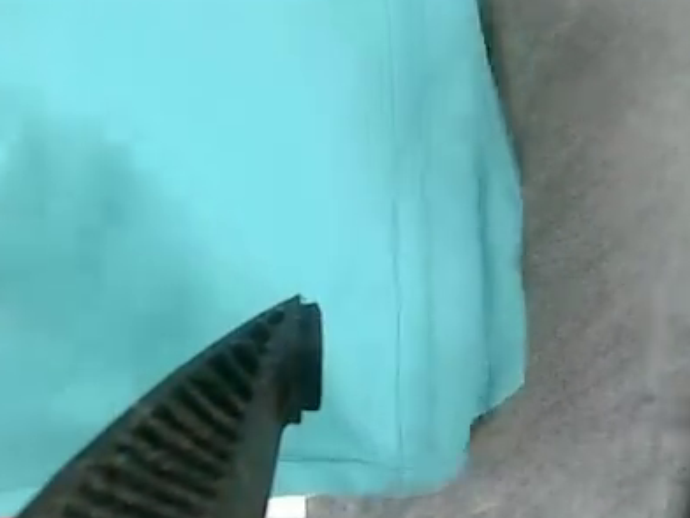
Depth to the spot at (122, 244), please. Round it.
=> 19 centimeters.
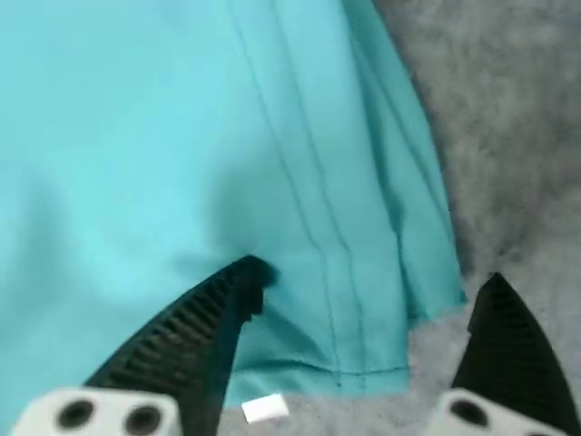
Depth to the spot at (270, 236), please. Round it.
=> 12 centimeters.
